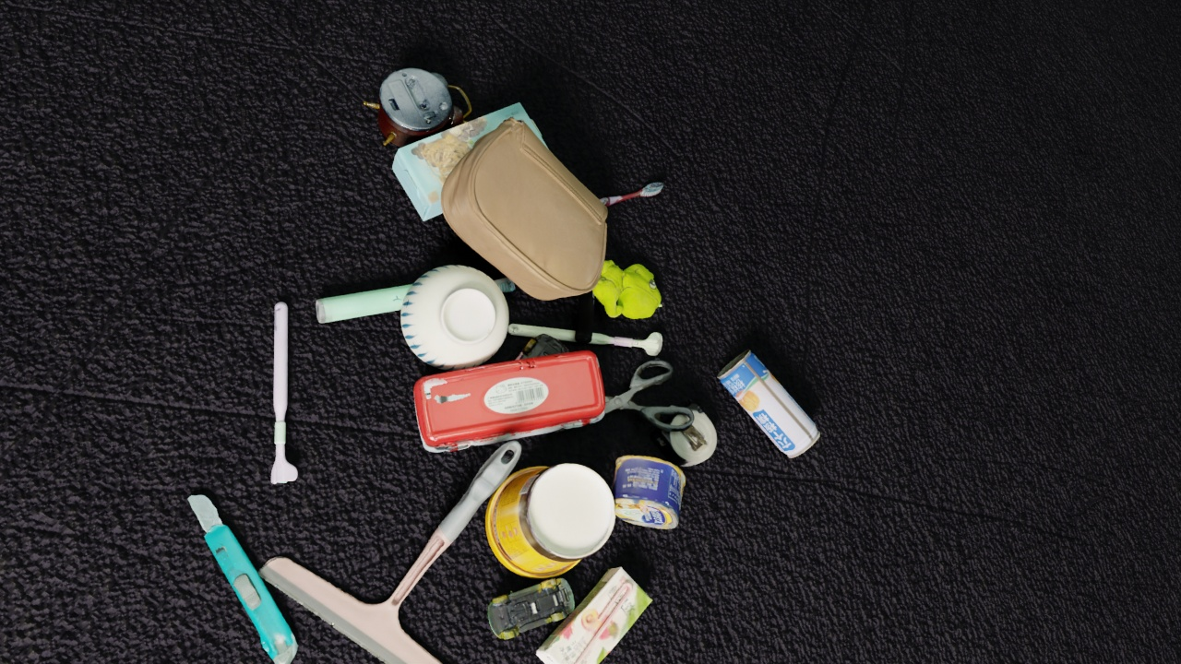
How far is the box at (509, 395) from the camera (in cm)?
90.5
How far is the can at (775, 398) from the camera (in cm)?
103.6
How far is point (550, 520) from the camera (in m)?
0.81
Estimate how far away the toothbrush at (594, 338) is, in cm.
99.7
